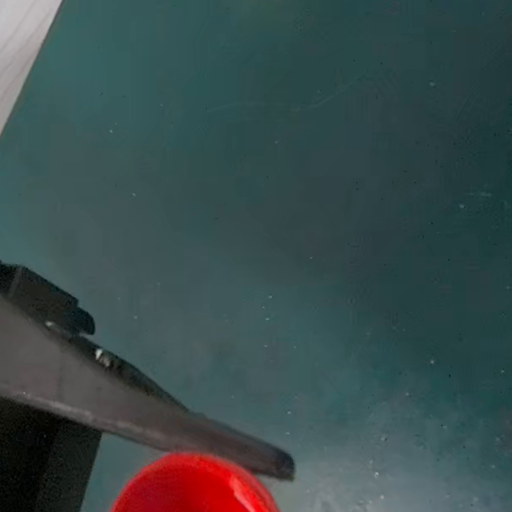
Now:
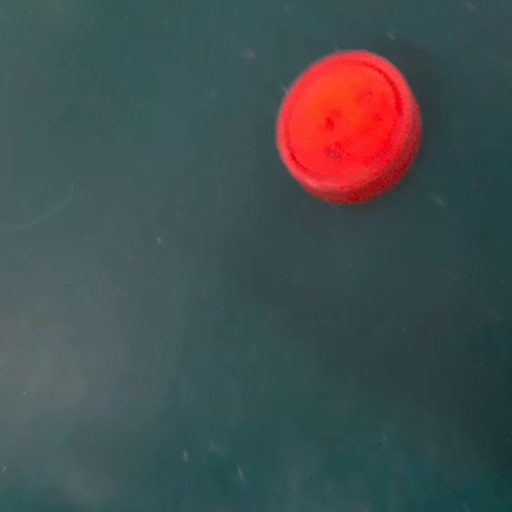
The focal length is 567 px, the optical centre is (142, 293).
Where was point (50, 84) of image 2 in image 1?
[333, 14]
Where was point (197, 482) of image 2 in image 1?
[474, 220]
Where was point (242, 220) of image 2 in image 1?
[497, 56]
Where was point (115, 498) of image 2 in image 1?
[407, 249]
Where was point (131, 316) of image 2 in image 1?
[412, 135]
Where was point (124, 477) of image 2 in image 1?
[414, 234]
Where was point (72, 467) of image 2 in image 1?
[370, 240]
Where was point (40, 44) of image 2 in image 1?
out of view
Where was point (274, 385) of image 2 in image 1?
out of view
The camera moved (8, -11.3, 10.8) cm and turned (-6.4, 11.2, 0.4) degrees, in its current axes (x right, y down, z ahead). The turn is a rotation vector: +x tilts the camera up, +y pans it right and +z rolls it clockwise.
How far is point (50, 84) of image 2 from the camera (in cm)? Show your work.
Match in image 1: (333, 14)
Lens distortion: small, but non-square pixels can throw off triangulation
Depth by eye ~ 21.7 cm
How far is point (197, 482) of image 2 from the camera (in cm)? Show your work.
Match in image 1: (474, 220)
Lens distortion: small, but non-square pixels can throw off triangulation
Depth by eye ~ 16.6 cm
